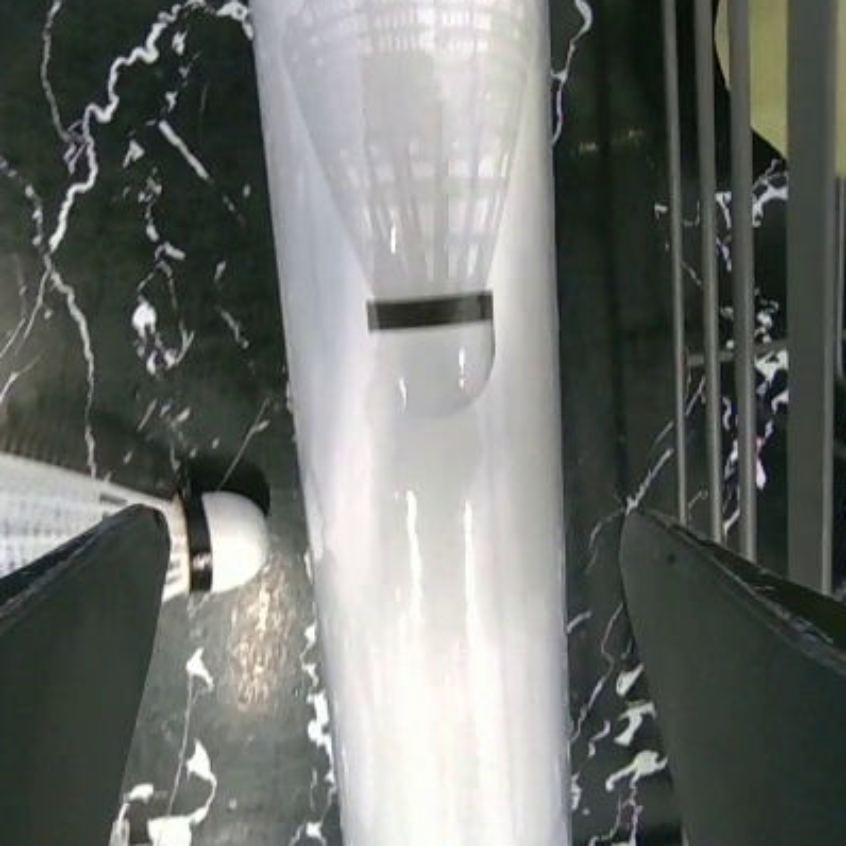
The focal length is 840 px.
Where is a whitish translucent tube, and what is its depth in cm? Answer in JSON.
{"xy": [398, 11], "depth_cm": 15.3}
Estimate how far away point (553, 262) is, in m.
0.184
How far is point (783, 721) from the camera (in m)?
0.085
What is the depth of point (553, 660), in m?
0.205
